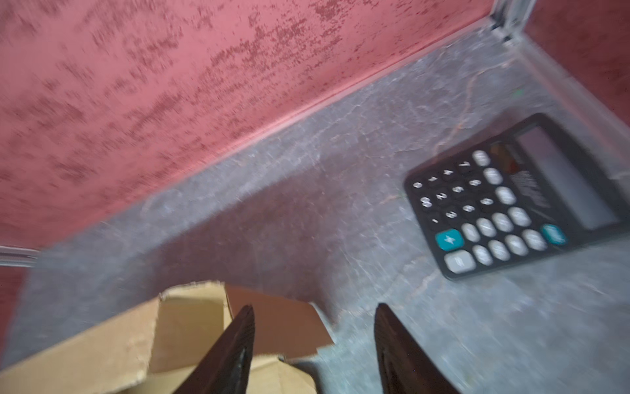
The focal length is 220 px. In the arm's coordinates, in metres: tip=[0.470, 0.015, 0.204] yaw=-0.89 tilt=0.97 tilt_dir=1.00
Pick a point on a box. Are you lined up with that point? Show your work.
Box: pixel (136, 355)
Going straight down, the gripper lands at: (377, 305)
Offset right in the image ≈ -0.144 m
Offset up in the image ≈ -0.026 m
Image right, in the arm's axes = (cos(yaw), sin(yaw)) = (cos(-0.89), sin(-0.89)) = (0.629, -0.777)
Image up, in the arm's axes = (-sin(yaw), cos(yaw)) = (0.777, 0.629)
Move = offset right × image right + offset up × image up = -0.144 × (0.629, -0.777) + (-0.026) × (0.777, 0.629) = (-0.111, 0.096) m
Goal = tip + move = (0.470, 0.015) + (-0.111, 0.096) = (0.359, 0.111) m
Length of the move = √((-0.111)² + 0.096²) = 0.147 m
Lined up (within 0.02 m)? 0.147 ≥ 0.02, so no
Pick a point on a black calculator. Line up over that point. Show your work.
Black calculator: pixel (519, 200)
Going straight down, the gripper lands at: (377, 305)
Offset right in the image ≈ 0.148 m
Offset up in the image ≈ 0.086 m
Image right, in the arm's axes = (cos(yaw), sin(yaw)) = (cos(-0.89), sin(-0.89)) = (0.629, -0.777)
Image up, in the arm's axes = (-sin(yaw), cos(yaw)) = (0.777, 0.629)
Move = offset right × image right + offset up × image up = 0.148 × (0.629, -0.777) + 0.086 × (0.777, 0.629) = (0.160, -0.061) m
Goal = tip + move = (0.470, 0.015) + (0.160, -0.061) = (0.630, -0.046) m
Length of the move = √(0.160² + (-0.061)²) = 0.171 m
Lined up before moving (within 0.02 m)? 0.171 ≥ 0.02, so no
